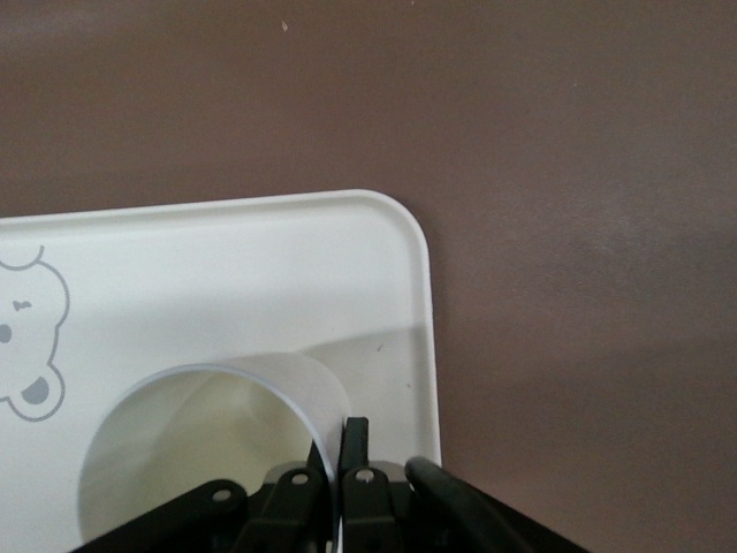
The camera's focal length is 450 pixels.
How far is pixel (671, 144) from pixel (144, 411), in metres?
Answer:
0.257 metres
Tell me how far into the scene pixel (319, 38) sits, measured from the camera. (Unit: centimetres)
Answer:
22.4 centimetres
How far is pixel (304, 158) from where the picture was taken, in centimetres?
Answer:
22.4 centimetres
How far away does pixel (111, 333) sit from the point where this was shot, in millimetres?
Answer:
229 millimetres
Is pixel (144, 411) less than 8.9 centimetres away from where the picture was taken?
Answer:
Nope
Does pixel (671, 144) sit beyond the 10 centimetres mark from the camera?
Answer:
Yep
